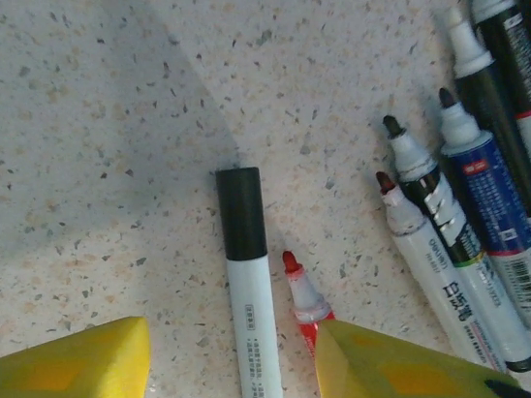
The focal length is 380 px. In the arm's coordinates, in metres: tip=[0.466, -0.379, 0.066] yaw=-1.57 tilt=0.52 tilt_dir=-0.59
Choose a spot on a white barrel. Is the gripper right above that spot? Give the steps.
White barrel: at (256, 347)
Spot straight below the gripper: (193, 288)
Offset right in the picture ~ 0.019 m
Offset up in the picture ~ -0.019 m
Picture right, in the arm's axes = (cos(yaw), sin(yaw)) = (cos(-1.57), sin(-1.57)) = (0.001, -1.000)
Picture up, in the arm's axes = (-sin(yaw), cos(yaw)) = (1.000, 0.001)
Move = offset right * picture right + offset up * picture up = 0.019 * (0.001, -1.000) + (-0.019) * (1.000, 0.001) = (-0.019, -0.019) m
Target = tip + move = (0.466, -0.379) + (-0.019, -0.019) = (0.447, -0.398) m
Length of the move = sqrt((-0.019)**2 + (-0.019)**2) = 0.027 m
Lined up (within 0.02 m)? 0.027 >= 0.02, so no
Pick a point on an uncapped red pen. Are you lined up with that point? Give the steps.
Uncapped red pen: at (304, 293)
Spot straight below the gripper: (193, 288)
Offset right in the picture ~ 0.044 m
Offset up in the picture ~ -0.005 m
Picture right, in the arm's axes = (cos(yaw), sin(yaw)) = (cos(-1.57), sin(-1.57)) = (0.001, -1.000)
Picture up, in the arm's axes = (-sin(yaw), cos(yaw)) = (1.000, 0.001)
Move = offset right * picture right + offset up * picture up = 0.044 * (0.001, -1.000) + (-0.005) * (1.000, 0.001) = (-0.005, -0.044) m
Target = tip + move = (0.466, -0.379) + (-0.005, -0.044) = (0.461, -0.423) m
Length of the move = sqrt((-0.005)**2 + (-0.044)**2) = 0.044 m
Lined up (within 0.02 m)? 0.044 >= 0.02, so no
